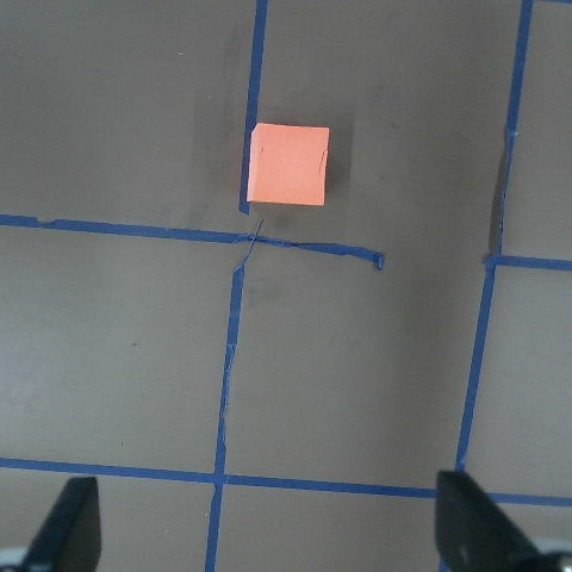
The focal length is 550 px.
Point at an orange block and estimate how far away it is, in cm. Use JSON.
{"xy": [287, 154], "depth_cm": 44.2}
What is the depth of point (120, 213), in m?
0.503
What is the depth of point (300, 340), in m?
0.522
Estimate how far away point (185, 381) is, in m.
0.526
